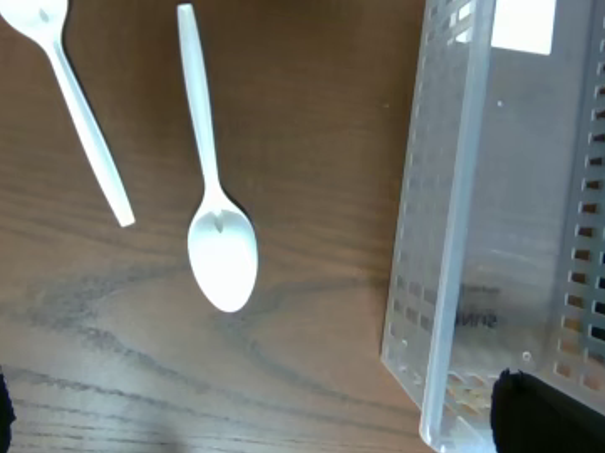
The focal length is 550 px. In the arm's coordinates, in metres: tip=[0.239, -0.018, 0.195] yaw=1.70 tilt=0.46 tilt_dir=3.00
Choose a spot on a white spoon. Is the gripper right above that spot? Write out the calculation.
White spoon: pixel (220, 230)
Spot straight below the gripper: (194, 266)
Error right in the image ~ 0.014 m
Error up in the image ~ 0.019 m
Image right, in the arm's axes = (cos(yaw), sin(yaw)) = (cos(1.70), sin(1.70)) = (-0.129, 0.992)
Image up, in the arm's axes = (-sin(yaw), cos(yaw)) = (-0.992, -0.129)
Move = error right * image right + error up * image up = 0.014 * (-0.129, 0.992) + 0.019 * (-0.992, -0.129) = (-0.021, 0.011) m
Goal = tip + move = (0.239, -0.018) + (-0.021, 0.011) = (0.218, -0.007) m
Distance to move = sqrt((-0.021)**2 + 0.011**2) = 0.024 m
Lined up (within 0.02 m)? 0.024 >= 0.02, so no
